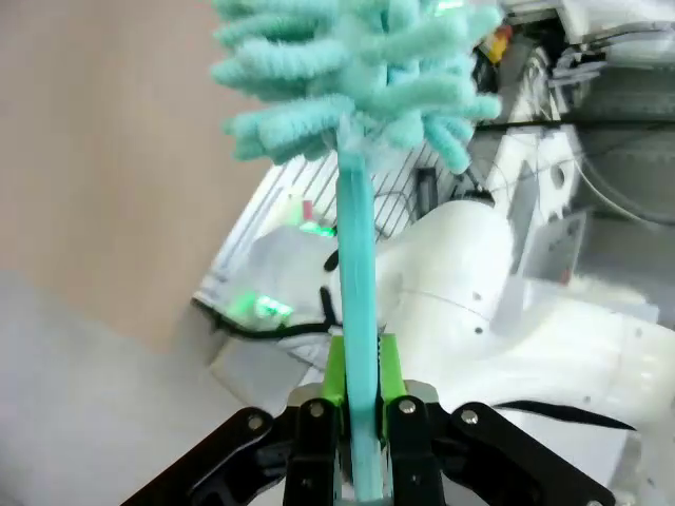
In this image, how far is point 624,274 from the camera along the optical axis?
2.223 metres

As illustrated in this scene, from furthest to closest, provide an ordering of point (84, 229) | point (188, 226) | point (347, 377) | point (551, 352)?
point (188, 226)
point (84, 229)
point (551, 352)
point (347, 377)

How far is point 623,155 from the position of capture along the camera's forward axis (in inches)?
101.28

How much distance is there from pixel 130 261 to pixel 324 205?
40.4 centimetres

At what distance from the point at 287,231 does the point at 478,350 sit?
38.9cm

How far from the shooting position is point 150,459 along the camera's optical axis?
94.7 cm

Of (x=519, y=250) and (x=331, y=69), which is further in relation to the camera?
(x=519, y=250)

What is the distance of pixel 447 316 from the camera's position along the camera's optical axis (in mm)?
368

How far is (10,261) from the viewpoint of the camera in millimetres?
291

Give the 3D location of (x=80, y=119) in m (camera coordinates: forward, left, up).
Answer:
(0.322, 0.276, 0.149)

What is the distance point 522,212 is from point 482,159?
0.219 metres

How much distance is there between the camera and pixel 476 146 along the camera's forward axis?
102.5cm

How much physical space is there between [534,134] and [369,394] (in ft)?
4.021

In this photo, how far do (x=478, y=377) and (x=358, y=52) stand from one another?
31.8 centimetres

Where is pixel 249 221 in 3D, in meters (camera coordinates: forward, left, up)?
(0.619, 0.150, 0.062)

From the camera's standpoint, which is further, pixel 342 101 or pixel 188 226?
pixel 188 226

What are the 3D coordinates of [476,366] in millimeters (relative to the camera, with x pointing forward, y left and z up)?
(336, -129, -101)

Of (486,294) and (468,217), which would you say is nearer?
(486,294)

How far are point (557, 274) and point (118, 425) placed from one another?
1.314 m

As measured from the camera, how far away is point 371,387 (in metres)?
0.112

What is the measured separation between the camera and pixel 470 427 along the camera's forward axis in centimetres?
9.3

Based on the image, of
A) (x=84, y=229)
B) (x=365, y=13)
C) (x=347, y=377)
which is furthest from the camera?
(x=84, y=229)

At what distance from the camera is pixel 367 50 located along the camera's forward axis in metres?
0.086
